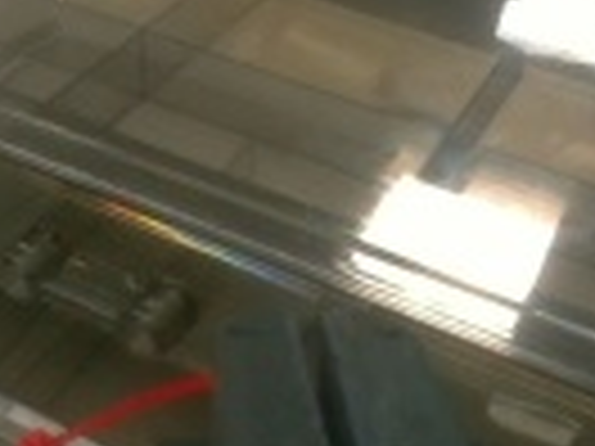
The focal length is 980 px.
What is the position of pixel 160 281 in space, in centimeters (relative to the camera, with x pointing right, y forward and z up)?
(-2.3, 16.1, -1.0)

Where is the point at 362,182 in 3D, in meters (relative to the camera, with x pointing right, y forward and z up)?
(0.013, 0.209, 0.008)

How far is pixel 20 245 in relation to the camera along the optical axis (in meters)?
0.17

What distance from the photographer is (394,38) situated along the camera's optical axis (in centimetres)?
23.9

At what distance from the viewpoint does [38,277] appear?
164 millimetres

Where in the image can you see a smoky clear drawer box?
(277, 74)

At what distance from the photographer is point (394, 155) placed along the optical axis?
0.22 meters

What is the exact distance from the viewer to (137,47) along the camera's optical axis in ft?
0.78

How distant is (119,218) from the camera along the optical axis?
16.0cm

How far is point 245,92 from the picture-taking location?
9.03 inches

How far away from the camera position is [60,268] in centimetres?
16.6
